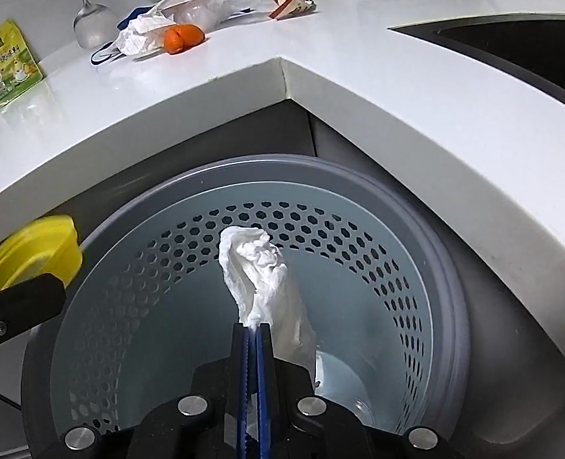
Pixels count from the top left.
In this image, the depth of the crumpled white tissue near (x=263, y=275) is roughly 0.137 metres.
The camera is separated from the spot at (x=198, y=407) by 0.074 metres.
The spot at (x=284, y=174) lies at roughly 0.252 metres from the camera.
The distance between the camera and the spot at (x=14, y=126) comes out to 0.345 metres.
